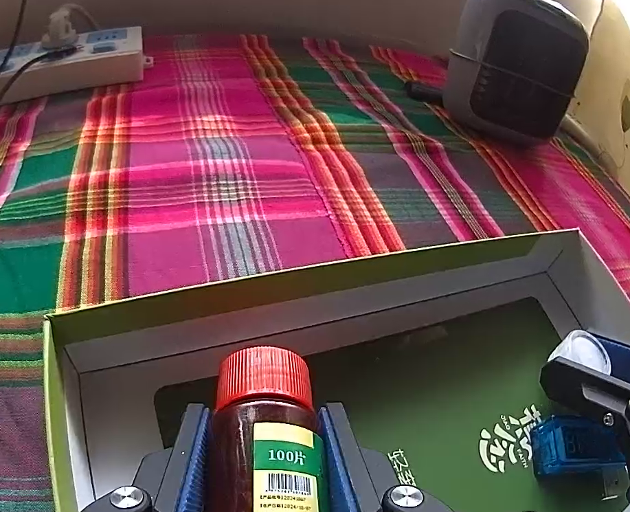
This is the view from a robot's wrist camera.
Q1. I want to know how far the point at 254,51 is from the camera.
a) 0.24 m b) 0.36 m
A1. b) 0.36 m

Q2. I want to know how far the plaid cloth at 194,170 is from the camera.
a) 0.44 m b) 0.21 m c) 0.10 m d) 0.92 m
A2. b) 0.21 m

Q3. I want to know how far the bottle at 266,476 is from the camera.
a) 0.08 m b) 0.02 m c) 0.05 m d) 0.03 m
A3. a) 0.08 m

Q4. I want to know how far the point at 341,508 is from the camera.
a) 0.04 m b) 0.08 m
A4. b) 0.08 m

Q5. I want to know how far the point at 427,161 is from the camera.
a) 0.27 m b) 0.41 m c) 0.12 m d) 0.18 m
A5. a) 0.27 m

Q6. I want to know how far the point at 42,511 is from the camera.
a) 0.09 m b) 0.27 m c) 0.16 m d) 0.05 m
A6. a) 0.09 m

